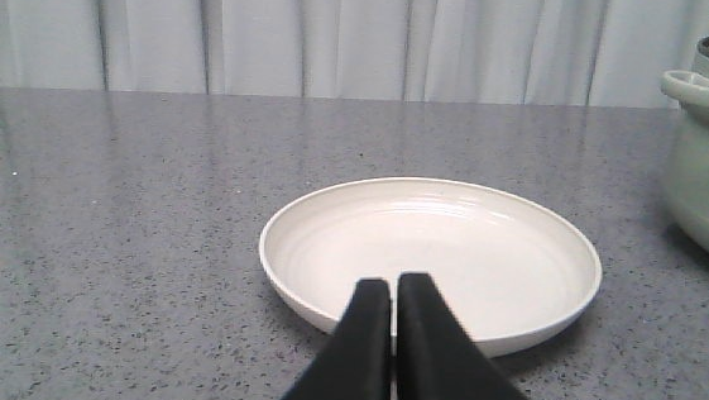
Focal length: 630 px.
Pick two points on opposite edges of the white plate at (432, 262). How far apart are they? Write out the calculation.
Physical span ≈ 19.0 cm
Opposite edges: (259, 237), (599, 287)
Span in pixels = sqrt((599 - 259)^2 + (287 - 237)^2) = 344 px
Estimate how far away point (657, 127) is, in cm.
73.0
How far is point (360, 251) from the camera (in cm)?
39.6
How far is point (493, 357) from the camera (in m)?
0.311
